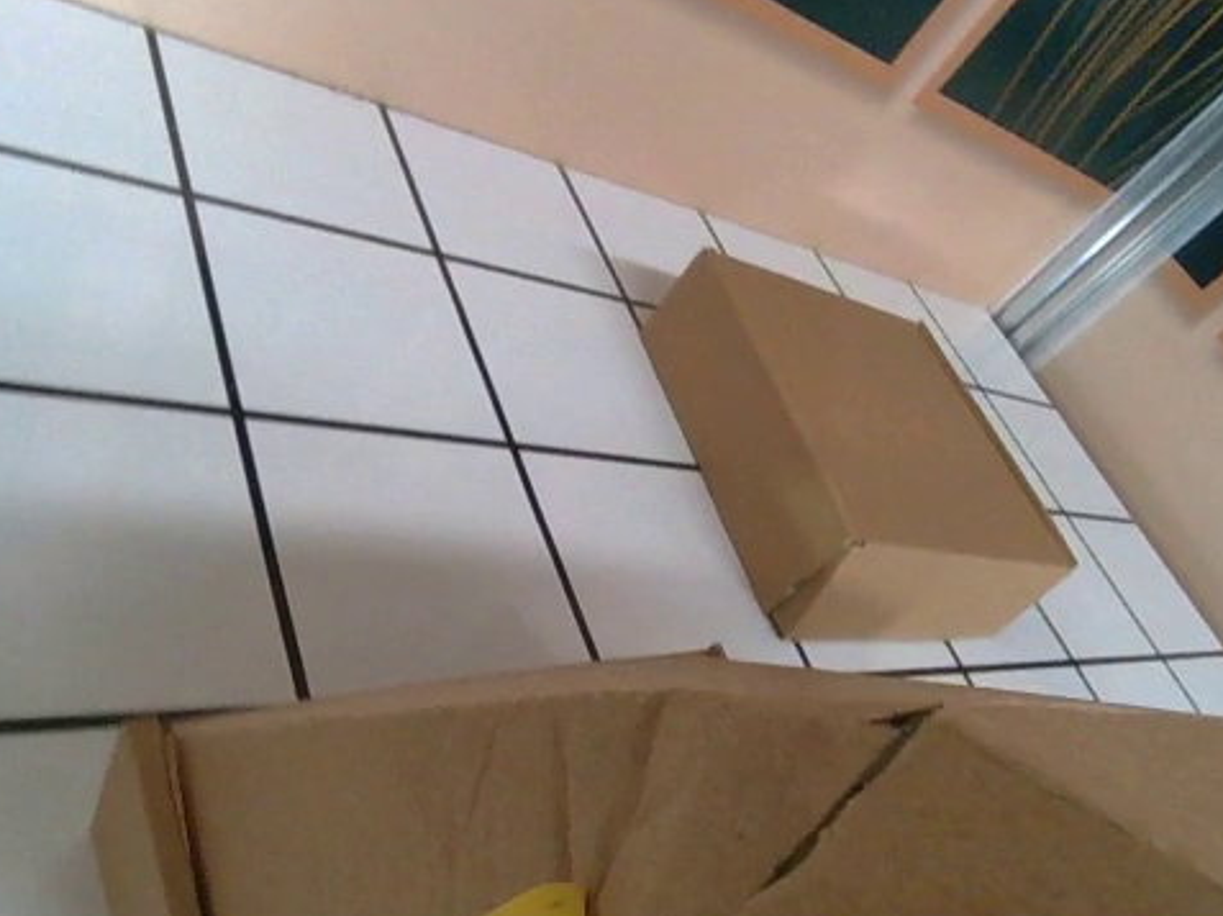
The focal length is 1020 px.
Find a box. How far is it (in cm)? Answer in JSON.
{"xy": [878, 509], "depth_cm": 37.1}
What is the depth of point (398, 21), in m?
0.423
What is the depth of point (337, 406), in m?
0.327
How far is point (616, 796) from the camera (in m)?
0.090
